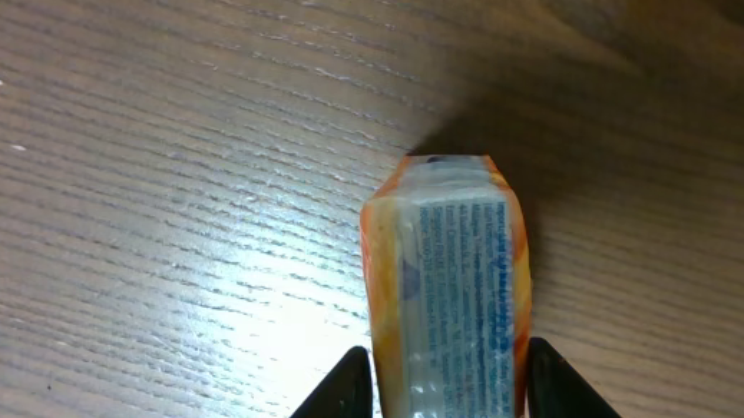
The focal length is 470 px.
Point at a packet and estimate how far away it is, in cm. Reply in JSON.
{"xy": [440, 216], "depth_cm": 7.9}
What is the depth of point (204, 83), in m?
0.122
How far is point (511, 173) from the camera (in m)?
0.128
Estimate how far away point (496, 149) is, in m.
0.127
